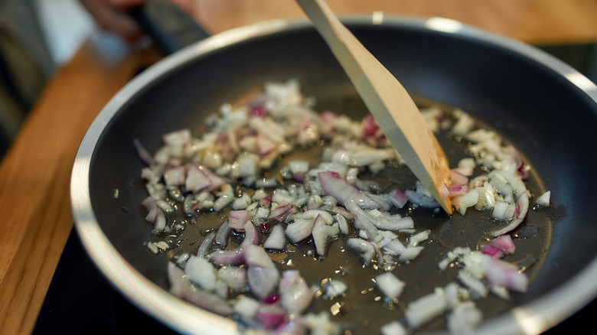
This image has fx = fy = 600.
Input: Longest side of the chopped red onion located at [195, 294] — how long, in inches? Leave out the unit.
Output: 1.4
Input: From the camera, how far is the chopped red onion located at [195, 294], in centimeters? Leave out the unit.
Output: 27.8
